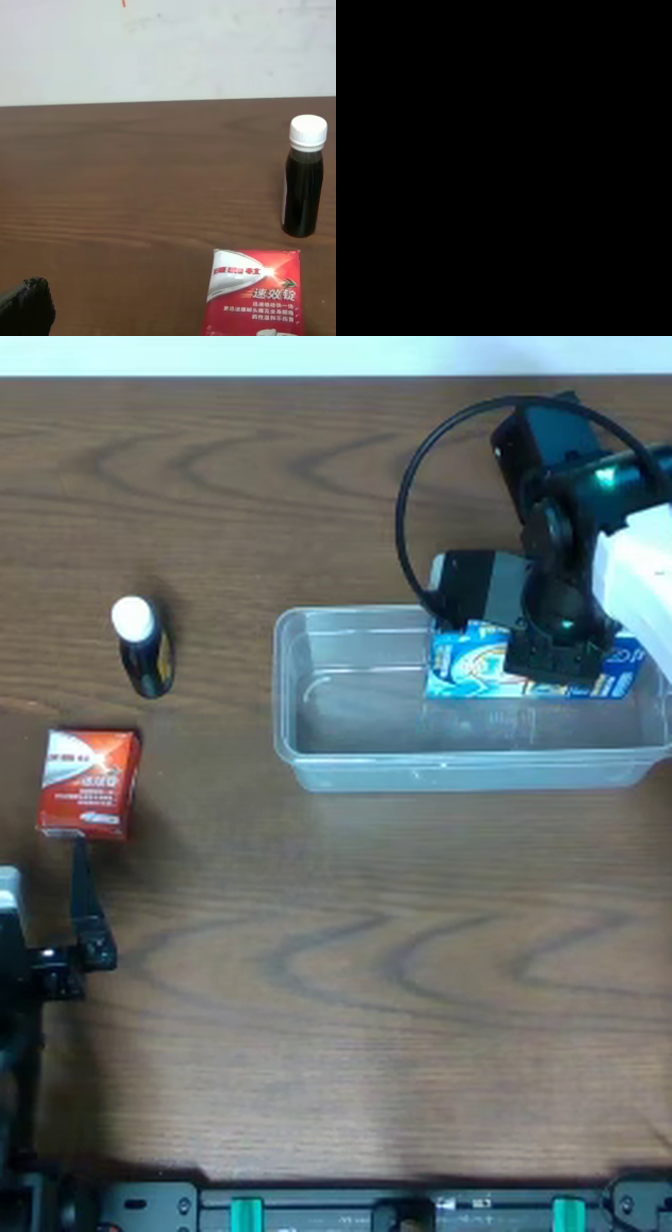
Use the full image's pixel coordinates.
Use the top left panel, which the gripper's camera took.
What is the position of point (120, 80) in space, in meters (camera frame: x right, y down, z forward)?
(-0.079, -0.150, 0.605)

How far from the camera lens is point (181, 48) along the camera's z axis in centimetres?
55.5

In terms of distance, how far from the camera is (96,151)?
499mm

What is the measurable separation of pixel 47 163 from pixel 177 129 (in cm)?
18.9

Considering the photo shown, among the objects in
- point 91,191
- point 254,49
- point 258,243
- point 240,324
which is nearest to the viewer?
point 240,324

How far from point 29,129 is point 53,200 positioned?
21.8 cm

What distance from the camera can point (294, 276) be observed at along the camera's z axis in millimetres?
212

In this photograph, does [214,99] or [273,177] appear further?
[214,99]

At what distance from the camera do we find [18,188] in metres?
0.448

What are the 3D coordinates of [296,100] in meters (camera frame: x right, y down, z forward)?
(0.215, -0.113, 0.556)

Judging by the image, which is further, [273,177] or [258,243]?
[273,177]

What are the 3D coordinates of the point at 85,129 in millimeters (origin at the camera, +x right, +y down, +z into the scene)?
(-128, -61, 564)

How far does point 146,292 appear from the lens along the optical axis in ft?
0.961

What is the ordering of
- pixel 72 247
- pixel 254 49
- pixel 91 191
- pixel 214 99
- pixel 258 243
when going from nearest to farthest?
pixel 258 243 → pixel 72 247 → pixel 91 191 → pixel 254 49 → pixel 214 99

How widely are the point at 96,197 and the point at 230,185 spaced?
0.156 m

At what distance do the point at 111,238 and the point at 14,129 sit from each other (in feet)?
1.110

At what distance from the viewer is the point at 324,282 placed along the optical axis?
0.274m

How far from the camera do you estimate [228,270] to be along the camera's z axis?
0.741 feet

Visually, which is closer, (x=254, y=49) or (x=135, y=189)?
(x=135, y=189)

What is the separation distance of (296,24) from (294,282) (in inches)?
16.81

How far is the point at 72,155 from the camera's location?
1.637ft

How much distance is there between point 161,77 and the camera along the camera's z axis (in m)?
0.587

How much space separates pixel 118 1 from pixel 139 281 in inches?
16.63
